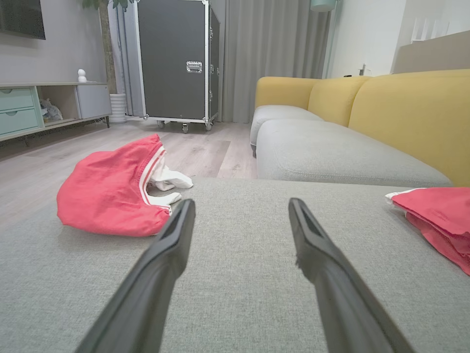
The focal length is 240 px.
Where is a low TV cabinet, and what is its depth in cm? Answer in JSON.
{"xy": [1, 110], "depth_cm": 153.0}
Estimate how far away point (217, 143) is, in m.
2.371
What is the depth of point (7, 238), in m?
0.301
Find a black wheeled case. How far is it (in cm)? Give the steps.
Location: (176, 61)
Edges: (141, 66), (212, 66)
Size in pixels = 212 − 141 = 71 px
Physical size ≈ 74.0 cm
Distance = focal length × physical size ÷ size in pixels = 240 × 74.0 ÷ 71 = 250.1 cm
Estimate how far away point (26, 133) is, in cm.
173.5
